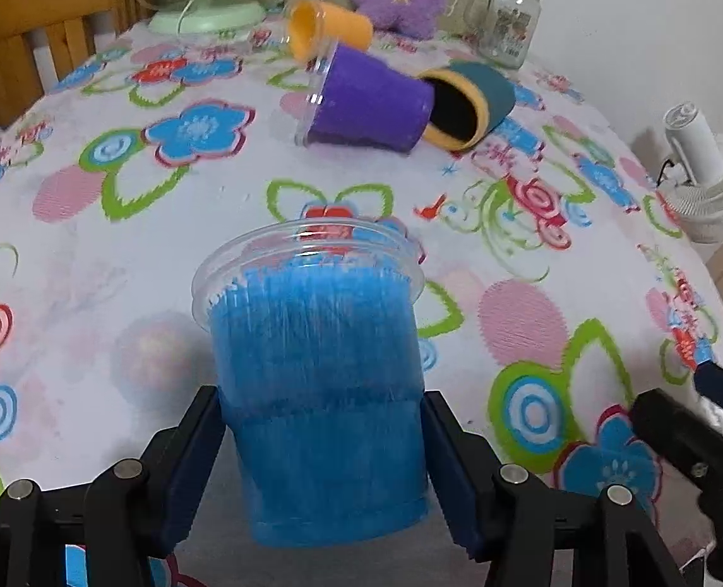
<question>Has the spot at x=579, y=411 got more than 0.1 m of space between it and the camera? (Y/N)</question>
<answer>Y</answer>
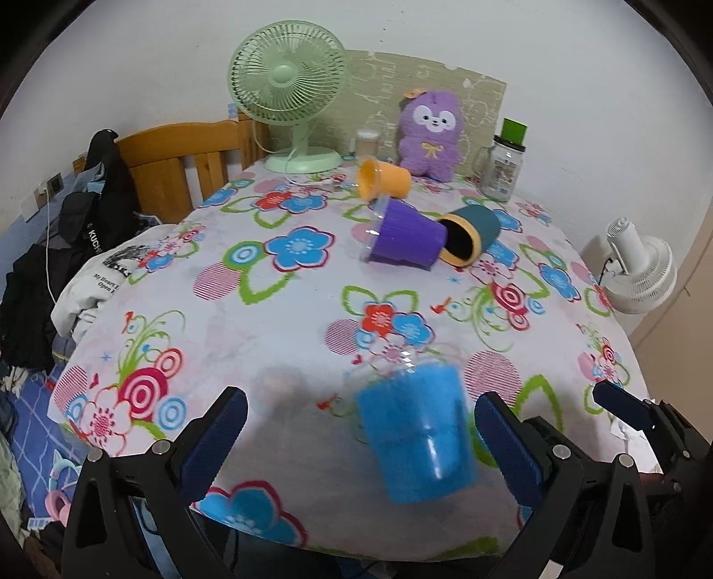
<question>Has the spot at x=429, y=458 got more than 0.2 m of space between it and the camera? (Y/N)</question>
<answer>N</answer>
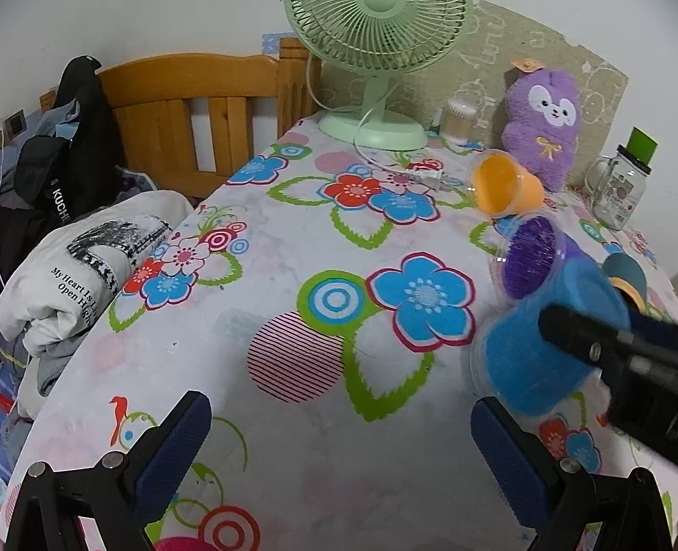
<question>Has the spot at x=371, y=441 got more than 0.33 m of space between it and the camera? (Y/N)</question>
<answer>N</answer>
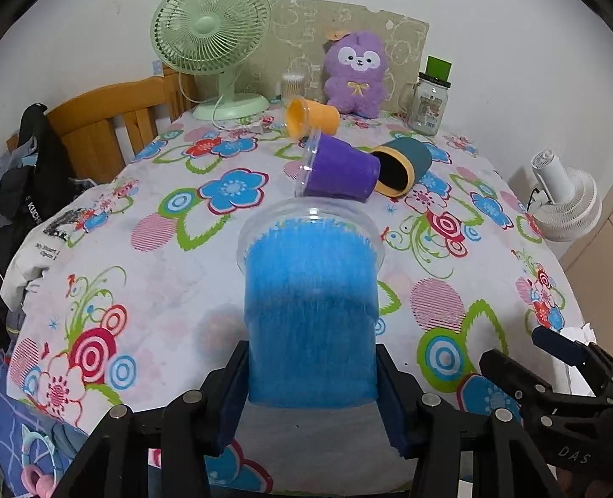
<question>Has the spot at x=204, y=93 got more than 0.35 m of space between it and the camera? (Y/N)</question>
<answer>Y</answer>
